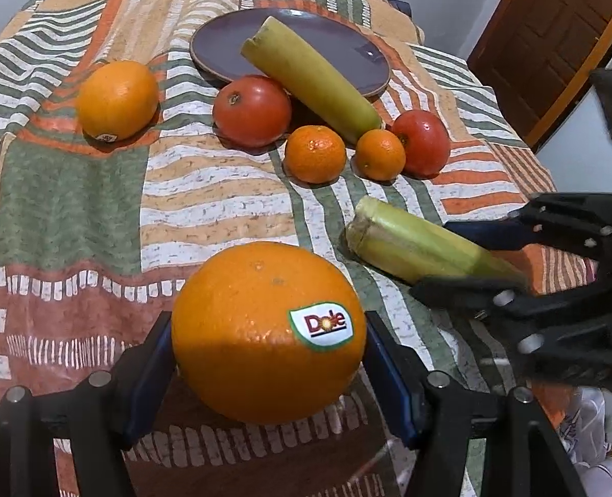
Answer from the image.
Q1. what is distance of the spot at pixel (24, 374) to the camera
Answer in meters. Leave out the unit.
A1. 0.090

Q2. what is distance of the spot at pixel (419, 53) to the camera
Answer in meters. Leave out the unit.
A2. 0.345

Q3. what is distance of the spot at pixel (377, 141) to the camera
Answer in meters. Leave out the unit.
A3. 0.189

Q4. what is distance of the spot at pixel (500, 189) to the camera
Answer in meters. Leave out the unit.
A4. 0.232

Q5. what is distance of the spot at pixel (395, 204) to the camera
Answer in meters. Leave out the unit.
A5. 0.195

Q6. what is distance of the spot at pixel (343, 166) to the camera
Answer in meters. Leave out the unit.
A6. 0.188

